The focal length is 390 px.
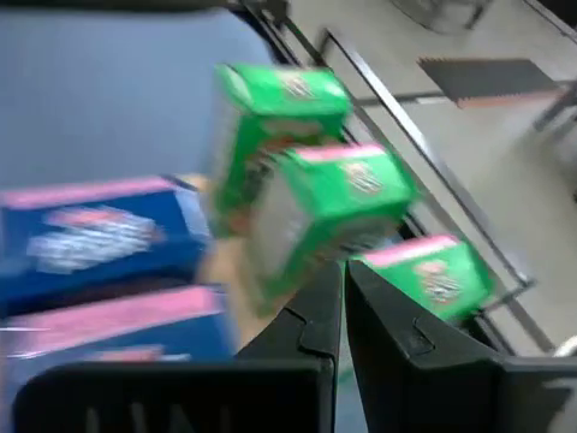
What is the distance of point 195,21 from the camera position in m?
0.54

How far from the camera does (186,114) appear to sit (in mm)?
429

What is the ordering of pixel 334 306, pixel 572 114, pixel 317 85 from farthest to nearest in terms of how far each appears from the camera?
pixel 572 114 > pixel 317 85 > pixel 334 306

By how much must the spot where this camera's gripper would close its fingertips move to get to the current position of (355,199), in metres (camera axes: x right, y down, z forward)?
(0.015, -0.027, 0.081)

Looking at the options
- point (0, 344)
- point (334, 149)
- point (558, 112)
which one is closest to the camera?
point (0, 344)

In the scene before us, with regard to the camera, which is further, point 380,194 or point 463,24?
point 463,24

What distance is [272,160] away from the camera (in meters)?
0.25

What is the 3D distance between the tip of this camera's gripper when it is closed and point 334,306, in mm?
33

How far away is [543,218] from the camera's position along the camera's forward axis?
1990 mm

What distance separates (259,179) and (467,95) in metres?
2.69

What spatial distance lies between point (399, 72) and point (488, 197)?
102.3 cm

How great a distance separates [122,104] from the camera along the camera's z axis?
412 millimetres

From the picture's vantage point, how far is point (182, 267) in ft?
0.49

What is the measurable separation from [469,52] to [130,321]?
347.3 centimetres

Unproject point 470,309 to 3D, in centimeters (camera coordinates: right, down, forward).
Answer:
(8.3, 4.3, 17.5)

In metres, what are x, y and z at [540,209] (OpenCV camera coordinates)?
(1.359, -0.035, 2.027)

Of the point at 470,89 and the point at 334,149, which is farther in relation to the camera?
the point at 470,89

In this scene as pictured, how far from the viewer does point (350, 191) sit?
0.624 ft

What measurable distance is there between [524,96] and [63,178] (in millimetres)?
3232

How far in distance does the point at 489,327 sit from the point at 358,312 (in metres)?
0.33

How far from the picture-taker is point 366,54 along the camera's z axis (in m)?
2.49

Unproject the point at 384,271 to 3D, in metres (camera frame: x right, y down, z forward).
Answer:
(0.041, 0.023, 0.165)

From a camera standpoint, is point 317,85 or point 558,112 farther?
point 558,112

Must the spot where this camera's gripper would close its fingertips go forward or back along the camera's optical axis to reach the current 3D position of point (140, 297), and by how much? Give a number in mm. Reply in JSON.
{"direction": "forward", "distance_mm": 25}

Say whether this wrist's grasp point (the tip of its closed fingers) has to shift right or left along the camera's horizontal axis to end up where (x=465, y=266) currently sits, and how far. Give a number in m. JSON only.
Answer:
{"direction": "right", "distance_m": 0.065}

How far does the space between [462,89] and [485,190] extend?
0.93 metres

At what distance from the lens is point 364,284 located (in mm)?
88
